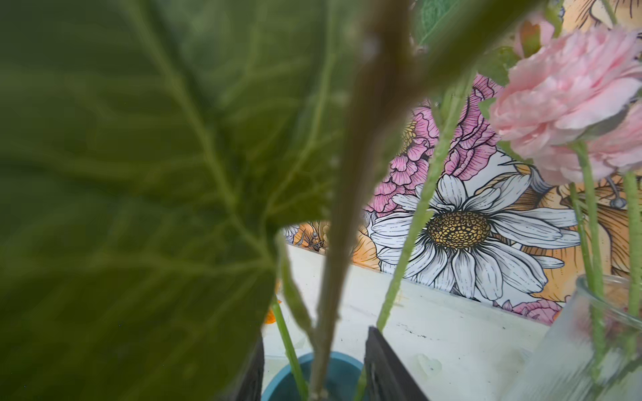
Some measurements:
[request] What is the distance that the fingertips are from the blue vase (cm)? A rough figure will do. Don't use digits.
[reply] five centimetres
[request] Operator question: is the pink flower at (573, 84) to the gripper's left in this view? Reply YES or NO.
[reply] NO
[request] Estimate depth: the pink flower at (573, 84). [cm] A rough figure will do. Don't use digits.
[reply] thirteen centimetres
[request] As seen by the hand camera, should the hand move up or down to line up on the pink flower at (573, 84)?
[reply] up
